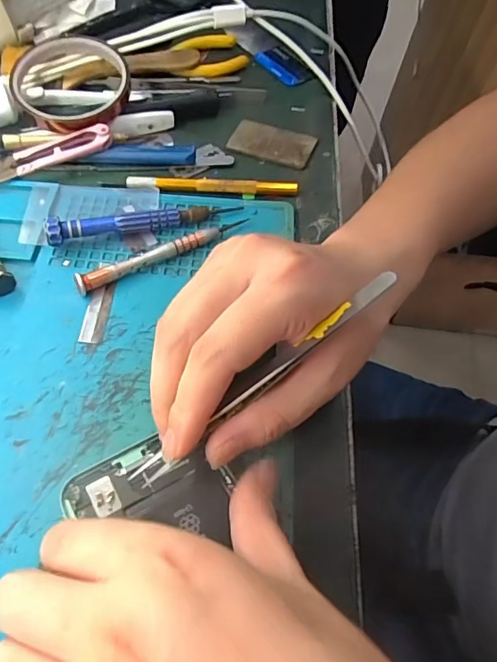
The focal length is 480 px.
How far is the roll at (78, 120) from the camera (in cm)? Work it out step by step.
Opposite edges: (9, 85), (130, 85)
Real size across the line of sight ≈ 9.1 cm
Size in the image = 130 - 9 = 121 px
Depth = focal length × real size / size in the image = 480 × 9.1 / 121 = 36.1 cm
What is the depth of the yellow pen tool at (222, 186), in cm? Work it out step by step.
Opposite edges: (126, 183), (298, 190)
Real size across the line of sight ≈ 11.6 cm
Size in the image = √((298 - 126)² + (190 - 183)²) = 172 px
Depth = focal length × real size / size in the image = 480 × 11.6 / 172 = 32.4 cm
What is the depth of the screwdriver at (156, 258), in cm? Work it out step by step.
Opposite edges: (75, 282), (239, 221)
Real size across the line of sight ≈ 10.6 cm
Size in the image = √((239 - 75)² + (282 - 221)²) = 175 px
Depth = focal length × real size / size in the image = 480 × 10.6 / 175 = 29.1 cm
